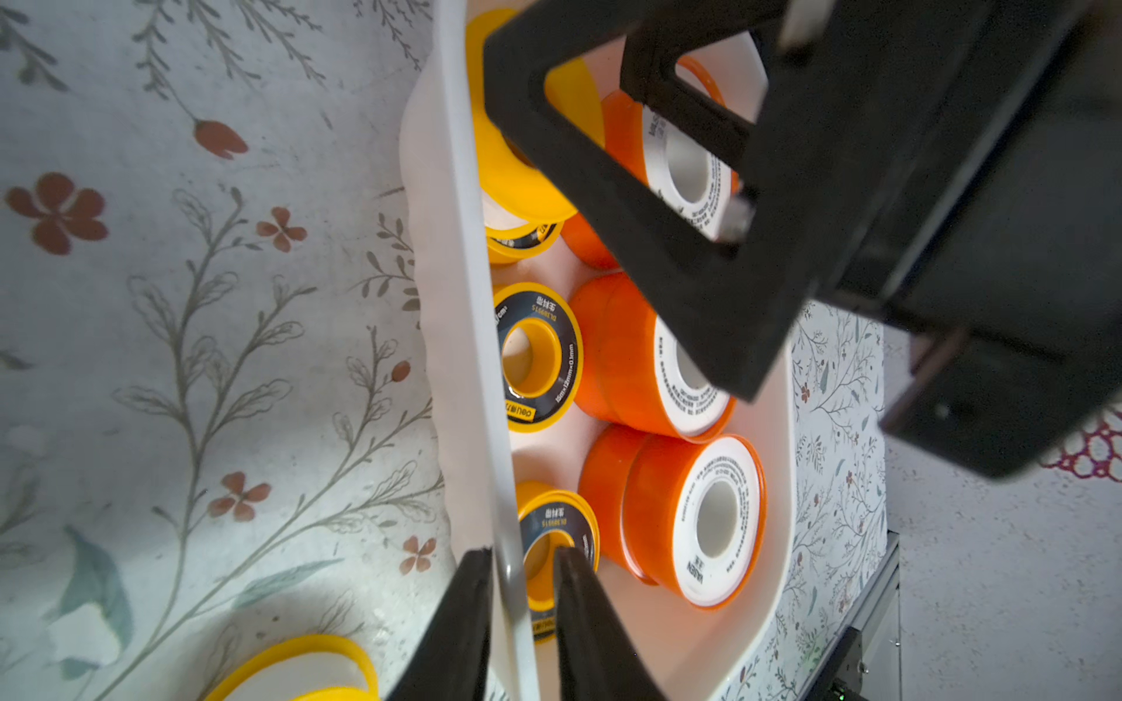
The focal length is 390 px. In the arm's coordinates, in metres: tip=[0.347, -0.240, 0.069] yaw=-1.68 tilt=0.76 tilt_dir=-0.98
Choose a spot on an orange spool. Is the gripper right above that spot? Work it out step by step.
Orange spool: pixel (644, 388)
Where the gripper would land: (444, 498)
Offset right in the image ≈ 0.064 m
Offset up in the image ≈ 0.035 m
Image right, in the arm's axes = (cos(yaw), sin(yaw)) = (cos(-1.68), sin(-1.68)) = (-0.109, -0.994)
Image up, in the arm's axes = (-sin(yaw), cos(yaw)) = (0.994, -0.109)
Move = offset right · image right + offset up · image up = 0.064 · (-0.109, -0.994) + 0.035 · (0.994, -0.109) = (0.028, -0.067) m
New position = tip + move = (0.347, -0.240) + (0.028, -0.067) = (0.375, -0.307) m
Distance to move = √(0.028² + (-0.067)²) = 0.073 m
Lined up (within 0.02 m)? 0.073 ≥ 0.02, so no
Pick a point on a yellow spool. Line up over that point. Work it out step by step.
Yellow spool: pixel (555, 512)
Where the gripper would land: (444, 498)
Offset right in the image ≈ 0.041 m
Offset up in the image ≈ -0.012 m
Image right, in the arm's axes = (cos(yaw), sin(yaw)) = (cos(-1.68), sin(-1.68)) = (-0.109, -0.994)
Image up, in the arm's axes = (-sin(yaw), cos(yaw)) = (0.994, -0.109)
Move = offset right · image right + offset up · image up = 0.041 · (-0.109, -0.994) + (-0.012) · (0.994, -0.109) = (-0.016, -0.039) m
New position = tip + move = (0.347, -0.240) + (-0.016, -0.039) = (0.331, -0.279) m
Distance to move = √((-0.016)² + (-0.039)²) = 0.042 m
Already lined up (within 0.02 m)? 0.042 ≥ 0.02, so no
